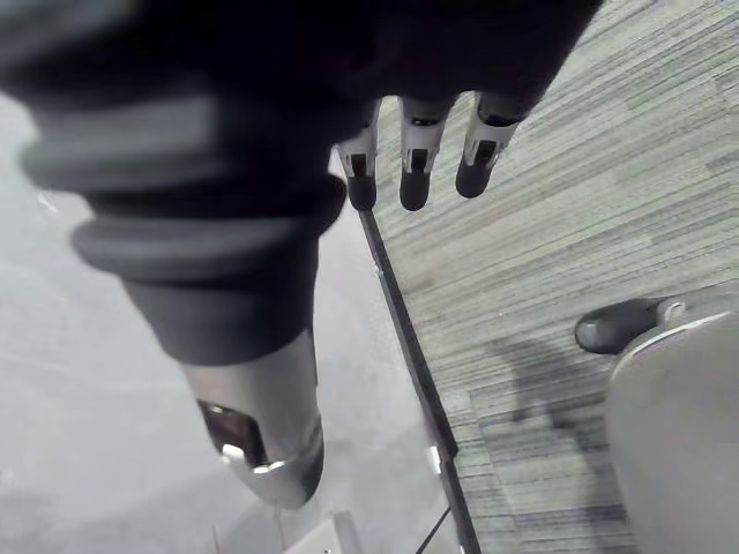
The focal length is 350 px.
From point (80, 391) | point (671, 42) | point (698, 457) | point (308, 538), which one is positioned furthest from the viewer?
point (671, 42)

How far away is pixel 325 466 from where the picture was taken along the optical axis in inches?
16.55

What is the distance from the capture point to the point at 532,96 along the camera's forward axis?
0.09m

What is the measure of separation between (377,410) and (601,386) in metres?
0.34

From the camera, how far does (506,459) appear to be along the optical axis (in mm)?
586

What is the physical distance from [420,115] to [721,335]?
153 mm

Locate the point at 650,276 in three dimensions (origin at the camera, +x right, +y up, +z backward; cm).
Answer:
(42.0, 1.9, -50.3)

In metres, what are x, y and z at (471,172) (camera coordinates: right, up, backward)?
(0.048, 0.051, -0.150)

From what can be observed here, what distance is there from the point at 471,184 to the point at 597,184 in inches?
20.76

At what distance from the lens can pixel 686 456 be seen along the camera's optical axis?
13.7 cm

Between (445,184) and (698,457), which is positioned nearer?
(698,457)

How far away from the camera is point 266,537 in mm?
319

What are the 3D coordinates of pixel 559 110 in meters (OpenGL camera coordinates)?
(0.341, 0.307, -0.596)

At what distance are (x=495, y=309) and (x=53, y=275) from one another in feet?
1.94

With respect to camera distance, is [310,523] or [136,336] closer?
[136,336]

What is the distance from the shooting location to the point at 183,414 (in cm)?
30.5

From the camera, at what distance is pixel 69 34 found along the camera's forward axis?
0.04 meters

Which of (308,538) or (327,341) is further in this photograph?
(327,341)

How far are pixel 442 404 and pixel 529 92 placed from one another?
0.63 metres

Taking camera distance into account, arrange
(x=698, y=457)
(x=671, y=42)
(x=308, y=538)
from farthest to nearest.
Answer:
(x=671, y=42)
(x=308, y=538)
(x=698, y=457)

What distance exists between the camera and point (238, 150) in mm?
44

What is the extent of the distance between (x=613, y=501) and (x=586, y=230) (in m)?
0.41

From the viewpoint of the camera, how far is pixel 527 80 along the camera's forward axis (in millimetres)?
79
